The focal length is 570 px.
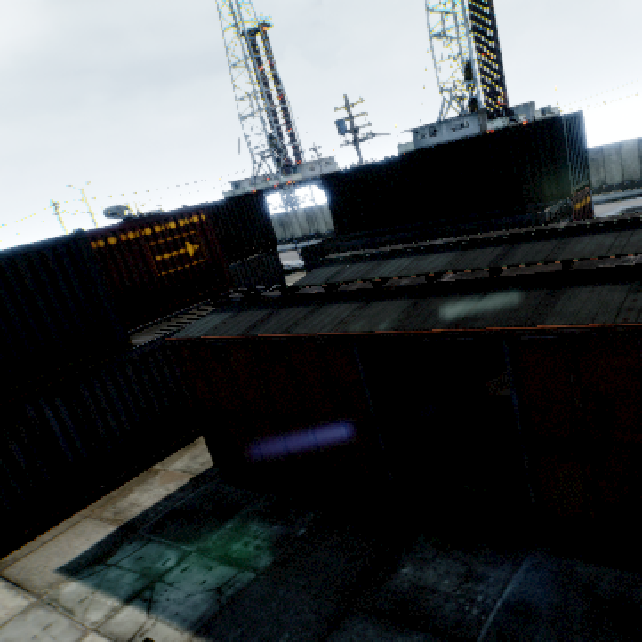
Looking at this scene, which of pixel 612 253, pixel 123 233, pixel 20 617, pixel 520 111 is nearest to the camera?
pixel 612 253

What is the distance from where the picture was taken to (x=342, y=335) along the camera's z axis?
917 cm

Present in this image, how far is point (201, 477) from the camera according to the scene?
1385 cm

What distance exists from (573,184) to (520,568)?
697 inches

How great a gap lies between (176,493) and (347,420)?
5608mm

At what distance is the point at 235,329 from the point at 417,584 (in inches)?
229

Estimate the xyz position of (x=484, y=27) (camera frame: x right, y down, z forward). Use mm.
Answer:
(15693, -27403, 53874)

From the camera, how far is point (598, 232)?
1048 cm

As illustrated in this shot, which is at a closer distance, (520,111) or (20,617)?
(20,617)

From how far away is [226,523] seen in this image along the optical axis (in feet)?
37.6

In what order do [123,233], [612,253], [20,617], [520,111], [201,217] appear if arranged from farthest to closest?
1. [520,111]
2. [201,217]
3. [123,233]
4. [20,617]
5. [612,253]

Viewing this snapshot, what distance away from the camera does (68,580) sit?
36.8ft

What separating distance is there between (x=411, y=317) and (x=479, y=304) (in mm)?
1078

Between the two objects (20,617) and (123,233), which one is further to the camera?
(123,233)

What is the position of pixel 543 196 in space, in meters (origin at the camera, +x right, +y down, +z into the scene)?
(8.87, -4.90, 21.85)

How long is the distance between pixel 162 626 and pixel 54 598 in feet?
9.55

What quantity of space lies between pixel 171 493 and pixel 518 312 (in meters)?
9.49

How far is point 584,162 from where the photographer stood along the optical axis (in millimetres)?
22233

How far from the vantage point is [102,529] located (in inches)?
505

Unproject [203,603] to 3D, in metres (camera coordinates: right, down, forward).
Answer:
(-1.84, 4.60, 9.27)

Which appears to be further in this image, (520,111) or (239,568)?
(520,111)

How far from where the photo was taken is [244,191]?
7858cm

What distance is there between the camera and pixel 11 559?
41.8ft
